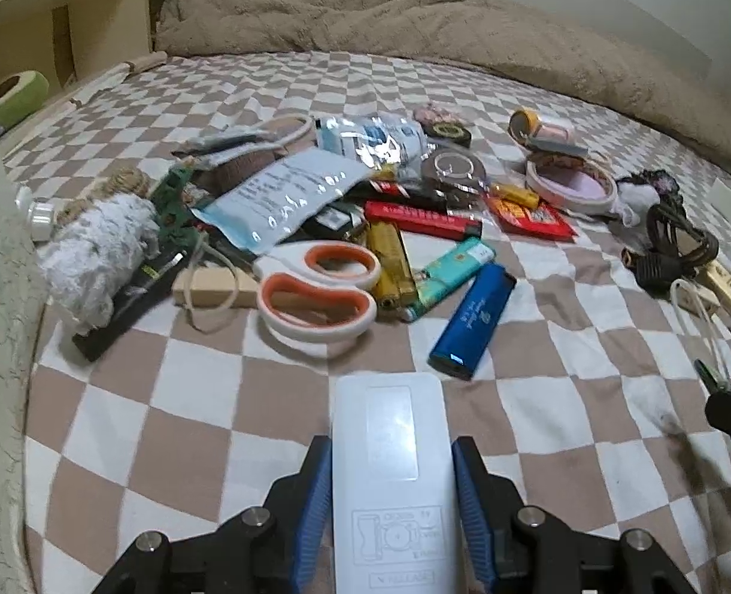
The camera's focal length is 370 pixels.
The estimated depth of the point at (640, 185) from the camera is 0.25 m.
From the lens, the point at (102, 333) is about 0.15 m away.
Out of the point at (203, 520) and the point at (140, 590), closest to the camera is the point at (140, 590).
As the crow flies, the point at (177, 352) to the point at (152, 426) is 0.04 m.
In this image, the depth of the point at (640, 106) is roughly 0.65 m.
